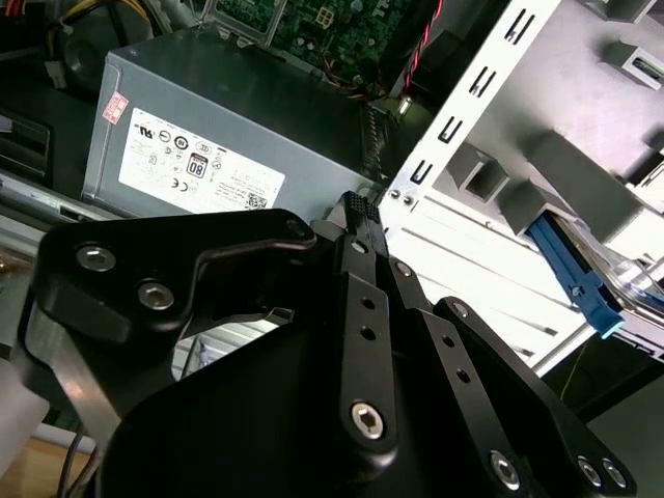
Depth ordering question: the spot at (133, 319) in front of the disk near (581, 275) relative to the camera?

Yes.

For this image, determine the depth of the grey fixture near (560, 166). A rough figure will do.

12 inches.

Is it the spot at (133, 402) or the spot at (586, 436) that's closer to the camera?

The spot at (133, 402).

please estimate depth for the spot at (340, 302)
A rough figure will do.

4 inches.

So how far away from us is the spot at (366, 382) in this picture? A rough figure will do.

3 inches.

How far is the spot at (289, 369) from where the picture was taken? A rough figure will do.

3 inches.

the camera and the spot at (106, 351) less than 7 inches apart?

Yes.

